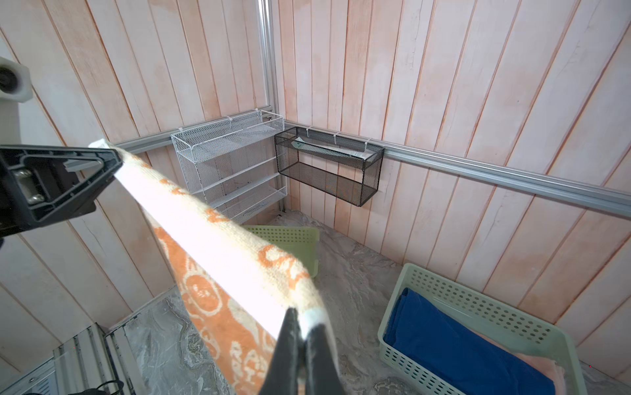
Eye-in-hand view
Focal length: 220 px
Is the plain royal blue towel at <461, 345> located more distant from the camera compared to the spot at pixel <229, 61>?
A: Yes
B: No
B
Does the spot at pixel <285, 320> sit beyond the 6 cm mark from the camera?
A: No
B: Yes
B
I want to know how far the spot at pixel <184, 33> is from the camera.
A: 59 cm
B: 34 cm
A
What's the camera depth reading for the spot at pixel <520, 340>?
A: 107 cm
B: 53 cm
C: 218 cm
B
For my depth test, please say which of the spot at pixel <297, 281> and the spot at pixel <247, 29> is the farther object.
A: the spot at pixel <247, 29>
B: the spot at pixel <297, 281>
A
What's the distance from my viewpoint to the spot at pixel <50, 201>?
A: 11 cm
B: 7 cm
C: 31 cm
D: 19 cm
D
